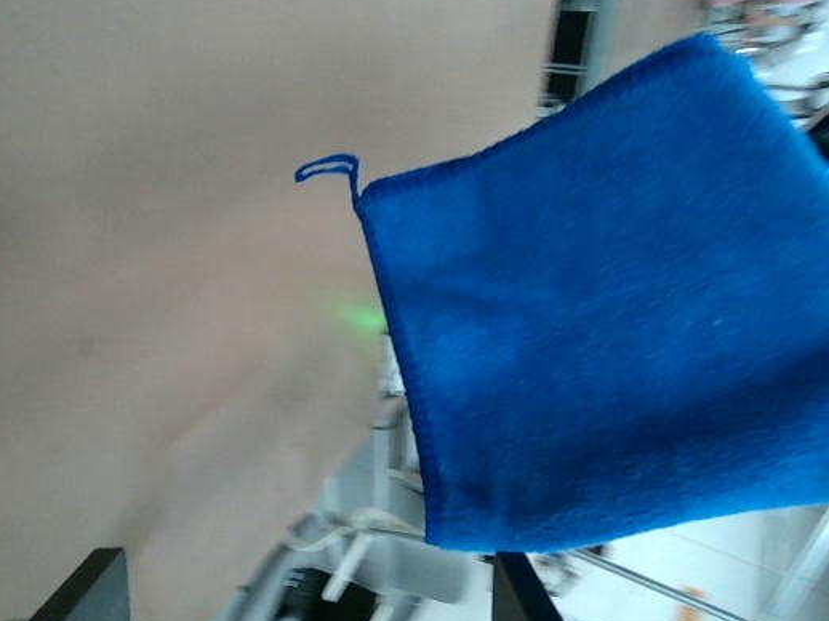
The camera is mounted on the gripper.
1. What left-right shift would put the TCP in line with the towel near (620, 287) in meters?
right: 0.073
